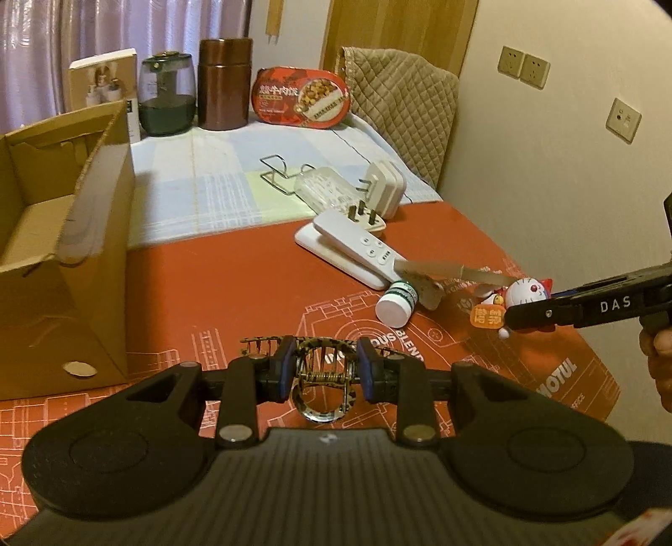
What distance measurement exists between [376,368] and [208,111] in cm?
61.8

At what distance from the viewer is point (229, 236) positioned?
33.9 centimetres

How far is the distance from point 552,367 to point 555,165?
681 millimetres

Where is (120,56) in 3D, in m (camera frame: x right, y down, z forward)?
(-0.370, -0.375, 0.368)

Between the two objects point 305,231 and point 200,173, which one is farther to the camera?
point 200,173

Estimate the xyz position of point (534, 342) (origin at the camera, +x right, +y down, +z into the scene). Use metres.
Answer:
(0.226, 0.083, 0.284)

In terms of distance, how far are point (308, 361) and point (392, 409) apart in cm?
11.4

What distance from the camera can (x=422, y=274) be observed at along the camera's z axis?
26.6 centimetres

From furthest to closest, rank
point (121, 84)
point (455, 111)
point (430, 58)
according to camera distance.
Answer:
point (455, 111)
point (430, 58)
point (121, 84)

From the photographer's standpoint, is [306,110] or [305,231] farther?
[306,110]

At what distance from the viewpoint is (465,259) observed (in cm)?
37.6

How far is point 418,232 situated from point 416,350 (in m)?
0.190

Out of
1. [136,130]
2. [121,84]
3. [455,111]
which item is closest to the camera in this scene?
[121,84]

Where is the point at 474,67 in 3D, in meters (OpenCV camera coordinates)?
(0.474, -0.647, 0.787)

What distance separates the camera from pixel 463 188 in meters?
0.985

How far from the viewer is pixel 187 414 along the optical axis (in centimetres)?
7.2

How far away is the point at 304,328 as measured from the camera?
266mm

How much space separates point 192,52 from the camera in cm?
106.5

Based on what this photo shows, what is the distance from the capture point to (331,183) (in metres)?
0.405

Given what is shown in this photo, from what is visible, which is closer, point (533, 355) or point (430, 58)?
point (533, 355)

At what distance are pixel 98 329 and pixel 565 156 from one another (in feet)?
3.204

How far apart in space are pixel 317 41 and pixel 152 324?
2.505 feet

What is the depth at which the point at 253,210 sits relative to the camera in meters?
0.382
